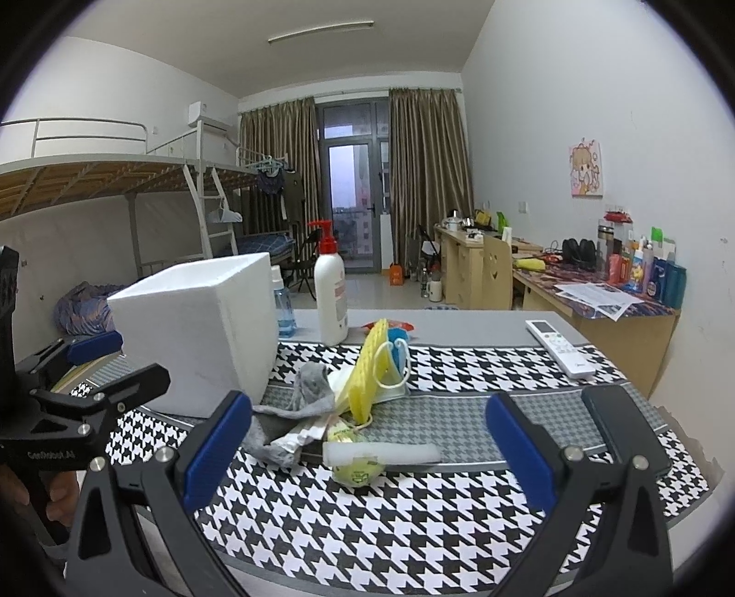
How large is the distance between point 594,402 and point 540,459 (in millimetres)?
305

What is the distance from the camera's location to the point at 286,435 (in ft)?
0.766

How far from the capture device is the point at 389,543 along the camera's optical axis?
15.5 cm

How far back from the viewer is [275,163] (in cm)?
286.8

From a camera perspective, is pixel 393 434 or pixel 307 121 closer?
pixel 393 434

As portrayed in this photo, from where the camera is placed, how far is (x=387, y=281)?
3.668 meters

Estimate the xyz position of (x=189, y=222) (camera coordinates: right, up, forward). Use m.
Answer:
(-2.112, 1.076, 2.739)

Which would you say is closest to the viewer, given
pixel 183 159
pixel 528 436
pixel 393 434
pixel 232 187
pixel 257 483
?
pixel 528 436

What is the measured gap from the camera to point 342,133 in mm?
3488

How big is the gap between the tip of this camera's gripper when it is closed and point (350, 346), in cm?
33.9

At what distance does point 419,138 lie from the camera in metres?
3.260

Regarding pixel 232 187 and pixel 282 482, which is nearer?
pixel 282 482

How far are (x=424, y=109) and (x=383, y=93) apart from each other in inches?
24.96

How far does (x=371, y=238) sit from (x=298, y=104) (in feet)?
7.780

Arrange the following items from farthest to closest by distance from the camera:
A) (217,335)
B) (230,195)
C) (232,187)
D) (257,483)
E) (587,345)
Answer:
(230,195) > (232,187) > (587,345) > (217,335) > (257,483)

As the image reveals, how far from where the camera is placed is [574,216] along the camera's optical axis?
1.229 meters

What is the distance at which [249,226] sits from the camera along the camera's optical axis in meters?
3.872

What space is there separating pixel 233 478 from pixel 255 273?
0.236 m

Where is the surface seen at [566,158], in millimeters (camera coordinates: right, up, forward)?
(1182, 923, 1175)

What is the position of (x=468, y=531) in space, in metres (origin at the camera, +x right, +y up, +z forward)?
(0.077, -0.167, 0.157)

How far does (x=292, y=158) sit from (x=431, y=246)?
2333 mm

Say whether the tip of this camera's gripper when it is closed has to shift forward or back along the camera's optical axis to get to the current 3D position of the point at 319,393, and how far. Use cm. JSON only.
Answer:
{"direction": "forward", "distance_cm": 11.6}

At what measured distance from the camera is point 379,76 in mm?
2962

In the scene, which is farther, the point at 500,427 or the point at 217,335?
the point at 217,335

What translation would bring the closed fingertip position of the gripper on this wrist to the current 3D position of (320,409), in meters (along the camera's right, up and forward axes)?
(-0.042, -0.047, 0.102)

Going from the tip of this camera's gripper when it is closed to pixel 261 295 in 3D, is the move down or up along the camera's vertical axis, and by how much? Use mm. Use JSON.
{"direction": "up", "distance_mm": 59}
